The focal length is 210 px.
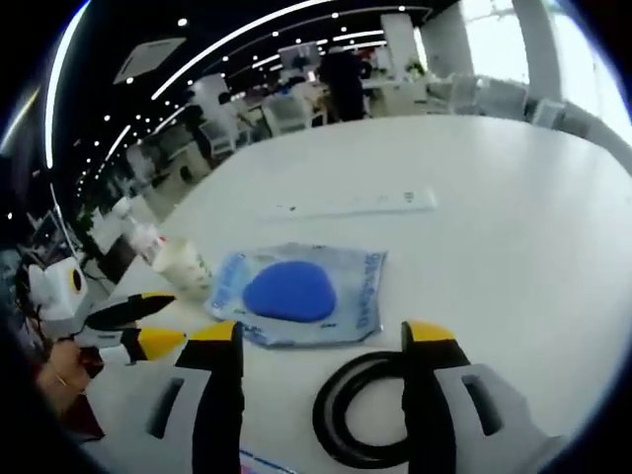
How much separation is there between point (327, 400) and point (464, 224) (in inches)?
10.27

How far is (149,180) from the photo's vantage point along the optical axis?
3.62m

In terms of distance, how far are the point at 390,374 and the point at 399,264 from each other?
0.406 feet

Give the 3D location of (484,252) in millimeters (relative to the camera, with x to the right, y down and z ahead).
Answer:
(195, 23, 194)

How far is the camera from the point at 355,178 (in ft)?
1.29

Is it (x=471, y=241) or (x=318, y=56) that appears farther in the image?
(x=318, y=56)

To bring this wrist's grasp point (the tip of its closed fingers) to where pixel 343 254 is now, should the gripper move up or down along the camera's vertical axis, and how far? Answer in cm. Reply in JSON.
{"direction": "up", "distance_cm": 3.1}

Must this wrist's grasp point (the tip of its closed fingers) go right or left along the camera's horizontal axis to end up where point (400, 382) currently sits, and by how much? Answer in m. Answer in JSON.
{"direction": "right", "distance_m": 0.055}

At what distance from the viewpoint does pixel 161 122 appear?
3.44 m

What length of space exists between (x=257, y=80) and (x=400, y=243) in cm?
360.9

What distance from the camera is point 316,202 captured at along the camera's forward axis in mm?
362

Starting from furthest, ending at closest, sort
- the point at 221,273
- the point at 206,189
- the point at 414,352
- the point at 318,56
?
the point at 318,56
the point at 206,189
the point at 221,273
the point at 414,352

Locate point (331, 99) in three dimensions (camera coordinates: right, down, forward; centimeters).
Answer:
(12.8, -158.9, 212.9)

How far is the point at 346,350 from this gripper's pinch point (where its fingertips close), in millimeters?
68

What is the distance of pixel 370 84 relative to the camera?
2.18 m

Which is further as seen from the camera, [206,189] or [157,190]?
[157,190]

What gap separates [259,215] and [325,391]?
1.050 ft

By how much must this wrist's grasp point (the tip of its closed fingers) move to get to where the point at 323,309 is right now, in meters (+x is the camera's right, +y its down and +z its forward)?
(-0.008, 0.021, 0.071)

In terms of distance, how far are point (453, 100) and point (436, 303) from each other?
7.553 ft

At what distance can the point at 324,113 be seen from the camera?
222.3cm

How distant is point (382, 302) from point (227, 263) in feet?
0.68

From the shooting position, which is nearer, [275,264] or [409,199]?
[275,264]

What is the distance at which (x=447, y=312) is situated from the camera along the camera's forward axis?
0.16 m

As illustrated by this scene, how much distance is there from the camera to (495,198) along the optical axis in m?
0.25

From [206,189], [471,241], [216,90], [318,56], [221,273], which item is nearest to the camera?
[471,241]

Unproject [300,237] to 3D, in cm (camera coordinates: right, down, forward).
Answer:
(-2.9, 0.7, 30.5)

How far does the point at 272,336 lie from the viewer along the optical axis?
0.642ft
